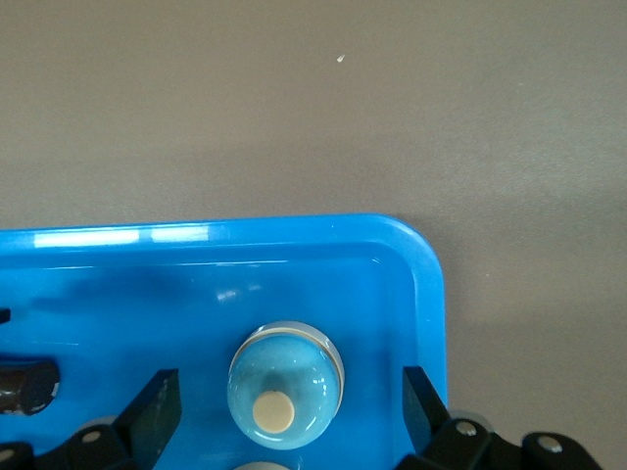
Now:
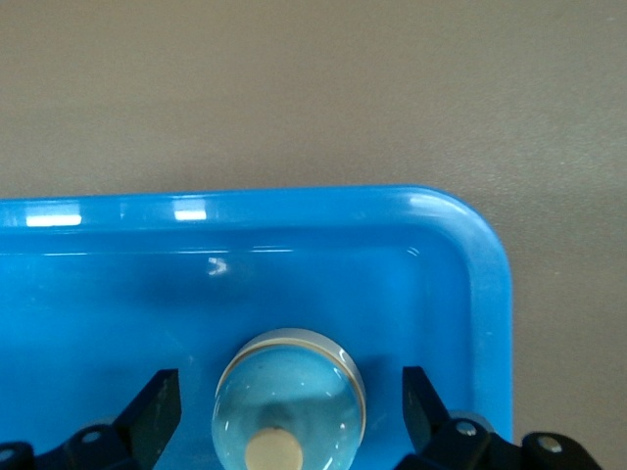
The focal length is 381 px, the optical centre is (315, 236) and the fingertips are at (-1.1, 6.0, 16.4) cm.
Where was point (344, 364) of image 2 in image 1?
[327, 348]
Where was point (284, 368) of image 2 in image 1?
[281, 350]
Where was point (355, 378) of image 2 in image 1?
[335, 358]
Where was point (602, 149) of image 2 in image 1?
[518, 181]
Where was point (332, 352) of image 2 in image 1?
[318, 339]
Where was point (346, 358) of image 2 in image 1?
[329, 344]
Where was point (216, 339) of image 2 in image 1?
[227, 331]
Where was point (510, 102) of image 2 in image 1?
[449, 145]
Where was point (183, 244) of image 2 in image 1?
[201, 258]
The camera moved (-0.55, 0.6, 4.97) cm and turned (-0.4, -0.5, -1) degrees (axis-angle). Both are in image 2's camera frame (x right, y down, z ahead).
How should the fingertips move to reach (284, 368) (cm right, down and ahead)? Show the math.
In image 1: (281, 350)
Lens distortion: small
Corrected for the turn = (281, 350) rotated by (0.4, 0.5, 1) degrees = (282, 346)
Parallax in y = 346 - 368 = -22 px
Pixels from centre = 346 - 236 = 110 px
Depth = (focal length * move down - pixels from centre * move ahead) / parallax = (381 * 0.6 - 110 * 4.97) / (-22) = (228.6 - 546.7) / (-22) = -318.1 / (-22) = 14.5 cm
Right of the camera = (x - centre x) * depth / focal length = (284 - 315) * 14.5 / 381 = -1.2 cm
Down from the camera = (y - centre y) * depth / focal length = (368 - 236) * 14.5 / 381 = 5.0 cm
Offset = (right, down, depth) - fingertips = (-1.2, 5.0, 14.5) - (-1.1, 6.0, 16.4) = (-0.1, -1.0, -1.9) cm
Would closing now pinch that exact spot? maybe
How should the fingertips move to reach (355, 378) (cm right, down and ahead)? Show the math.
In image 1: (335, 358)
Lens distortion: small
Corrected for the turn = (335, 358) rotated by (0.4, 0.5, 1) degrees = (336, 355)
Parallax in y = 355 - 378 = -23 px
Pixels from centre = 355 - 236 = 119 px
Depth = (focal length * move down - pixels from centre * move ahead) / parallax = (381 * 0.6 - 119 * 4.97) / (-23) = (228.6 - 591.43) / (-23) = -362.83 / (-23) = 15.8 cm
Right of the camera = (x - centre x) * depth / focal length = (355 - 315) * 15.8 / 381 = 1.7 cm
Down from the camera = (y - centre y) * depth / focal length = (378 - 236) * 15.8 / 381 = 5.9 cm
Offset = (right, down, depth) - fingertips = (1.7, 5.9, 15.8) - (-1.1, 6.0, 16.4) = (2.8, -0.1, -0.6) cm
Would closing now pinch that exact spot? maybe
